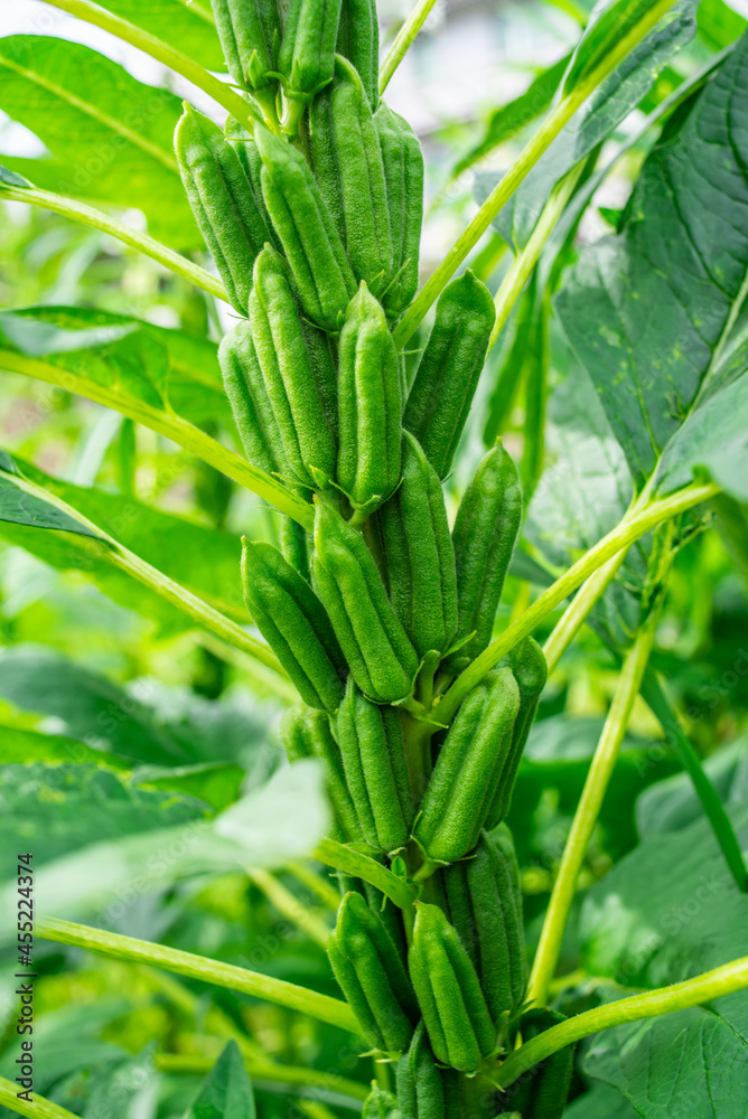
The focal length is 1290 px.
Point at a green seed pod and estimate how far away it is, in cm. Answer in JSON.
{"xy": [295, 373], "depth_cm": 15.0}
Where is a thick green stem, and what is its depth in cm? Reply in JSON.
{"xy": [588, 811], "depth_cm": 17.8}
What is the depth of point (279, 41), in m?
0.15
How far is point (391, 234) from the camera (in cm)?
15.6
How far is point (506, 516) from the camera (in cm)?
15.9
